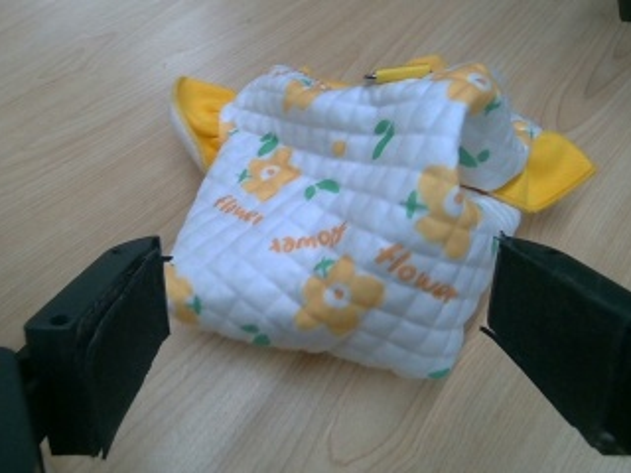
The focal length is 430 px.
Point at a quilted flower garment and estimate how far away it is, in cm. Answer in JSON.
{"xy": [334, 251], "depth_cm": 15.4}
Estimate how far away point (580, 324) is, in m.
0.072
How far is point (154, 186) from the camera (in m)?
0.232
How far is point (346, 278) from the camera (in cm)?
14.9
